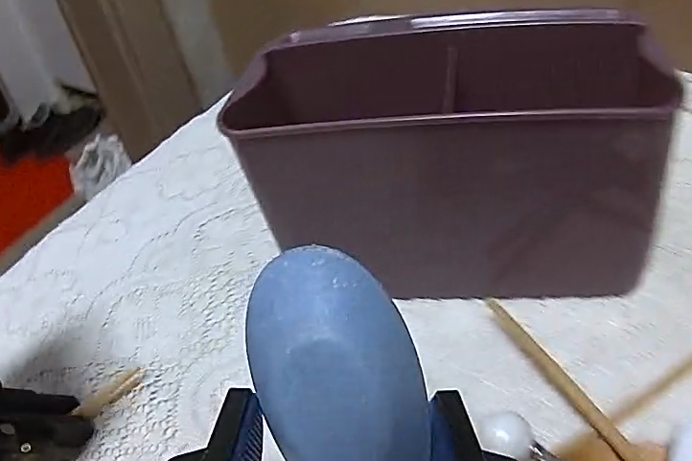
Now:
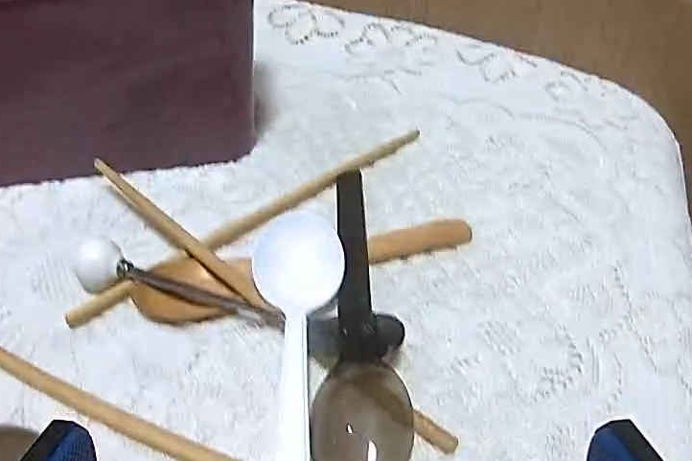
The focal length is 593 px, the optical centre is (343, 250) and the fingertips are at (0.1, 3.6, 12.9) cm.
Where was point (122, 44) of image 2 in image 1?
[517, 178]
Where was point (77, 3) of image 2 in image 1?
[467, 136]
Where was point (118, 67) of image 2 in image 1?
[510, 198]
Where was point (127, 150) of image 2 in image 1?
[510, 273]
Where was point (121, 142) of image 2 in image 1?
[503, 265]
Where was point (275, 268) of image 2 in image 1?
out of view
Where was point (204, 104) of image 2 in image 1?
[609, 239]
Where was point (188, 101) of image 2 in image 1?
[590, 234]
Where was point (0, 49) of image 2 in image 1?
[365, 170]
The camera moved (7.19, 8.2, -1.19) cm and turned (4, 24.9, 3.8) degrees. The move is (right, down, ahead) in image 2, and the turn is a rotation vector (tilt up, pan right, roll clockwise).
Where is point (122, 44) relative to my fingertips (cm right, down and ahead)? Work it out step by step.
In image 1: (517, 178)
Lens distortion: too large to triangulate
Estimated depth: about 24.3 cm
Right of the camera: about -10.0 cm
Down from the camera: about -9.3 cm
From the fingertips = (right, down, depth) - fingertips = (-10.0, -9.3, 24.3) - (0.1, 3.6, 12.9) = (-10.1, -12.9, 11.4) cm
Between the fingers? no
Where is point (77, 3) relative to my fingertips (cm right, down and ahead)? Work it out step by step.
In image 1: (467, 136)
Lens distortion: too large to triangulate
Estimated depth: about 22.5 cm
Right of the camera: about -11.7 cm
Down from the camera: about -10.9 cm
From the fingertips = (right, down, depth) - fingertips = (-11.7, -10.9, 22.5) - (0.1, 3.6, 12.9) = (-11.8, -14.5, 9.6) cm
Between the fingers? no
